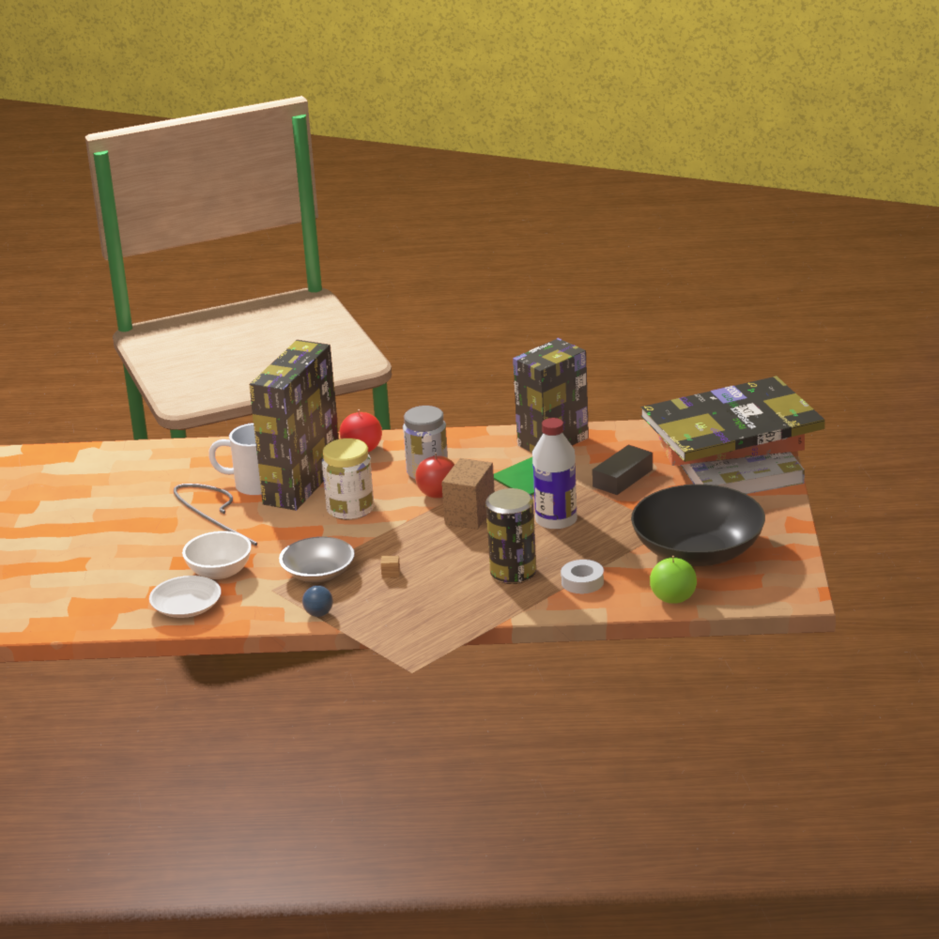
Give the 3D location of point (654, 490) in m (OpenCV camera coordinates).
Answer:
(0.276, 0.032, 3.420)

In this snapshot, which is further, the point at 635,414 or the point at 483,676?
the point at 635,414

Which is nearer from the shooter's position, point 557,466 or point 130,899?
point 557,466

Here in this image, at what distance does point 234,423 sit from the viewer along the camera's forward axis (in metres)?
4.99

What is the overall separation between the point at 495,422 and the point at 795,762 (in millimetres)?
1345

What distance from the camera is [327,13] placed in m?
6.28

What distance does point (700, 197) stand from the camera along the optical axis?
5.94 m

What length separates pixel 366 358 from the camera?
13.772 ft

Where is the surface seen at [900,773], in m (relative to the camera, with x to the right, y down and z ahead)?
(0.712, 0.503, 3.785)

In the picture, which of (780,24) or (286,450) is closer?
(286,450)

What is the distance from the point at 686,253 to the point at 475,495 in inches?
96.21

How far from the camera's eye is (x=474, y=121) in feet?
20.50

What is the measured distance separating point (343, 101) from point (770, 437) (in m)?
3.24

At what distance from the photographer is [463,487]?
10.892 ft

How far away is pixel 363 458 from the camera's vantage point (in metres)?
3.35

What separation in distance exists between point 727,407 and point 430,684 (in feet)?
2.95

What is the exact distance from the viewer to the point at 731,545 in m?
3.26
